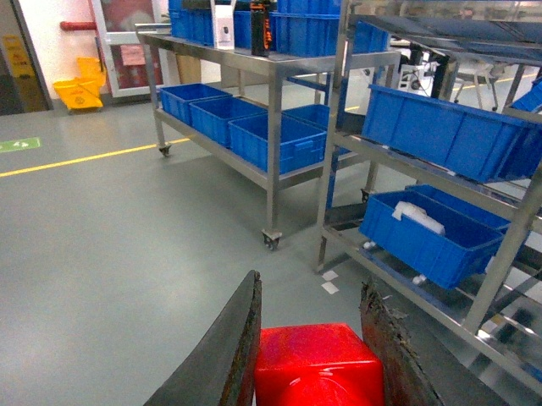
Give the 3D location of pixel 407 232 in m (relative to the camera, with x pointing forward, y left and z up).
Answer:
(1.228, -0.479, -0.073)

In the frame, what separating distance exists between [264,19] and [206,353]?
1.533m

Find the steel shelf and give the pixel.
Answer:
[474,212]

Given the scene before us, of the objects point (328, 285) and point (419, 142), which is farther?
point (328, 285)

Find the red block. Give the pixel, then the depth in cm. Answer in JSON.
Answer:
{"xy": [315, 365], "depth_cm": 8.3}

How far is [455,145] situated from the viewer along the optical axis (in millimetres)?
943

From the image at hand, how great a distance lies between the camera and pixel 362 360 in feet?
0.242

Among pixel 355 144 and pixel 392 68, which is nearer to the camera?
pixel 355 144

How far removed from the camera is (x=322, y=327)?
0.093 meters

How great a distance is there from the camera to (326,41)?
56.06 inches

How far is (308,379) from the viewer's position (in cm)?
8.1

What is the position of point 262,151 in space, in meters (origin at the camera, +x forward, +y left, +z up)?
(1.583, 0.061, 0.280)

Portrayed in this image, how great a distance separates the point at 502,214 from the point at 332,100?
0.639 meters

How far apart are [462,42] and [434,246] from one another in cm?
67.8

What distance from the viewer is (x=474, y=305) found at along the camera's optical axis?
967 millimetres

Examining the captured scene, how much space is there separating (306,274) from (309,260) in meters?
0.104

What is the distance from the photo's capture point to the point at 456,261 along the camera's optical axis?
1106 mm

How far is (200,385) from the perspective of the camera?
0.063 metres
